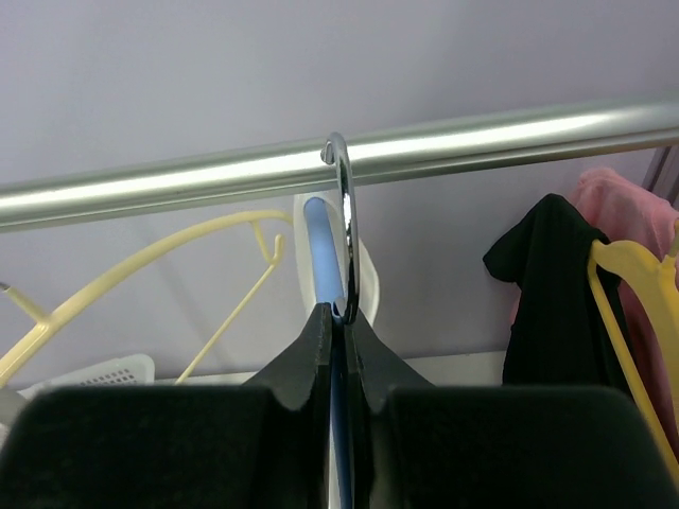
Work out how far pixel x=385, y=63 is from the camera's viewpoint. about 35 centimetres
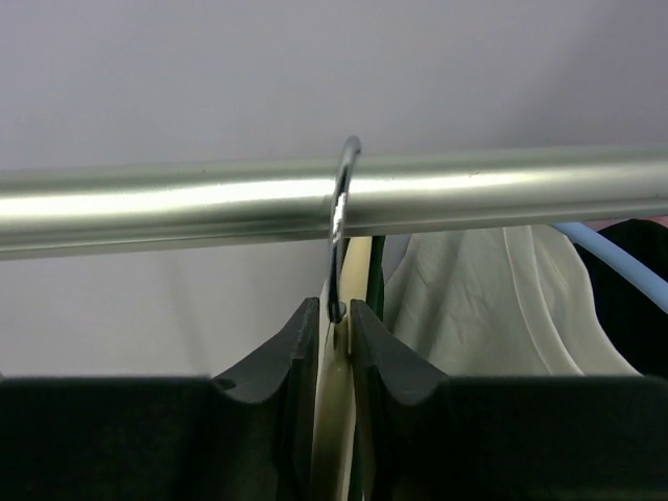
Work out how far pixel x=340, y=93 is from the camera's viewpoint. about 32 centimetres
